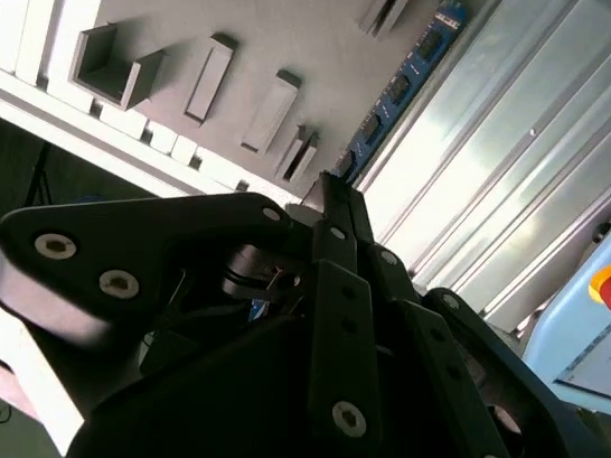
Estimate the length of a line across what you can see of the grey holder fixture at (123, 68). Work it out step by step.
Physical size: about 4.8 cm
Endpoints: (77, 46), (152, 83)
Size in the image = sqrt((152 - 77)^2 + (83 - 46)^2) = 84 px
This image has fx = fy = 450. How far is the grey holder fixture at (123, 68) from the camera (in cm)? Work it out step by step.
Distance = focal length * physical size / size in the image = 450 * 4.8 / 84 = 25.7 cm
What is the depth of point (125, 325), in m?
0.070
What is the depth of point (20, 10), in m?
0.287
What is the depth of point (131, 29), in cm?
28.3
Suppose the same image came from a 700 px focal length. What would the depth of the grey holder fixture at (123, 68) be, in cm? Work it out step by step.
Distance = focal length * physical size / size in the image = 700 * 4.8 / 84 = 40.0 cm
